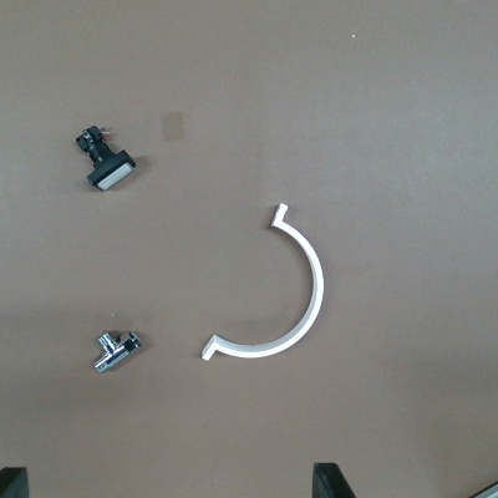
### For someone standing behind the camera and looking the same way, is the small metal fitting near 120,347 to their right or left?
Left.

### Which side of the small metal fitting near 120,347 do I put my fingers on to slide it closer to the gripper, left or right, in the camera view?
Left.

